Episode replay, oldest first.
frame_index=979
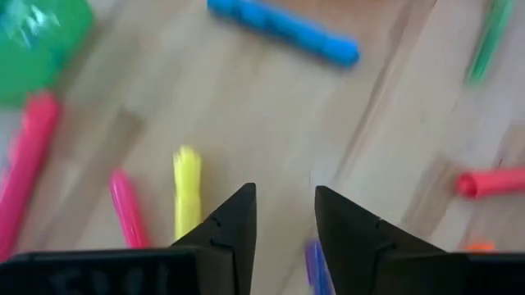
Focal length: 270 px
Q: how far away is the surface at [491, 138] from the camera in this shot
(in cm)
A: 19.1 cm
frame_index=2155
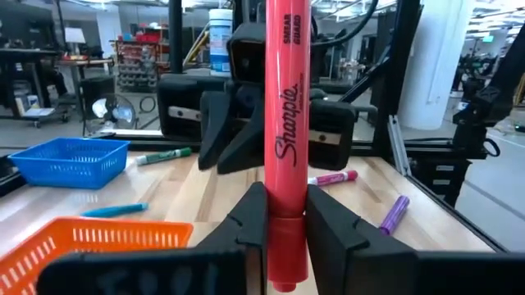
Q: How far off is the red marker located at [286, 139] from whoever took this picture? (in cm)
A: 9.5 cm
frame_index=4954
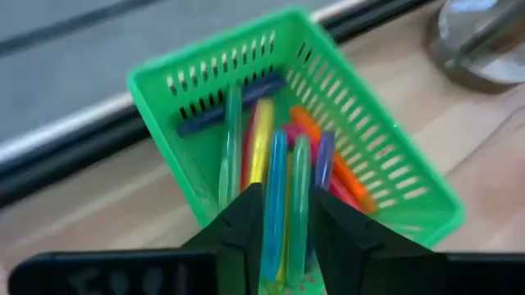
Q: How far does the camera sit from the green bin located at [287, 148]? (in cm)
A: 15.5 cm
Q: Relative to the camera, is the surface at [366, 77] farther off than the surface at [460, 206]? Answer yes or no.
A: yes
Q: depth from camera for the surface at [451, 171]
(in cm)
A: 19.4 cm
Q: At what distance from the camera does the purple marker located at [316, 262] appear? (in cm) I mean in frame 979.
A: 17.7 cm
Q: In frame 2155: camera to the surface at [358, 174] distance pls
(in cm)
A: 55.7 cm
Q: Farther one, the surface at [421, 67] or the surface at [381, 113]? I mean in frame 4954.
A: the surface at [421, 67]
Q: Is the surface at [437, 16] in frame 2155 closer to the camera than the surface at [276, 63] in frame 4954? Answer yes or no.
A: no
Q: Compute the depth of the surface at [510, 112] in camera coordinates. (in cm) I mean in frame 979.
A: 19.3 cm
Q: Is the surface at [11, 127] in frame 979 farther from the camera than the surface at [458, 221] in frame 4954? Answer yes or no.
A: yes
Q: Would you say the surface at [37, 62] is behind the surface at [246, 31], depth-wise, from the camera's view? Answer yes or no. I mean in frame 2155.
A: yes
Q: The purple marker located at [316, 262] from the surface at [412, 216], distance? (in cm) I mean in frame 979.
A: 7.5 cm
